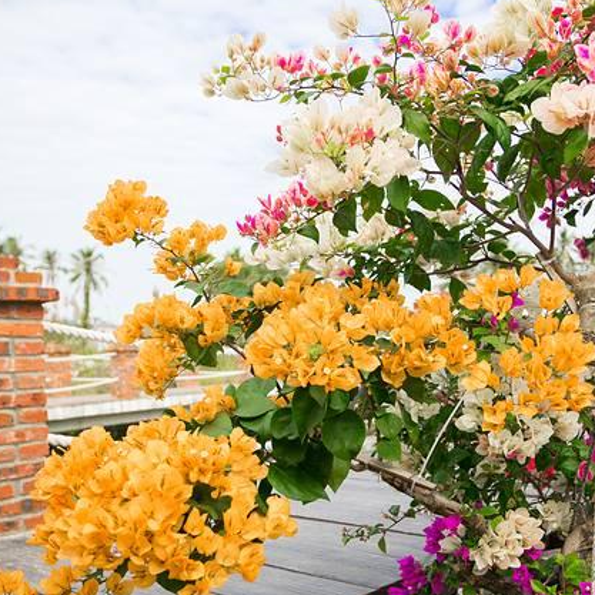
> What's the depth to the flower cluster at pixel x=351, y=336?
[A] 2447 millimetres
[B] 1248 millimetres
[C] 891 millimetres
[D] 1747 millimetres
[C] 891 millimetres
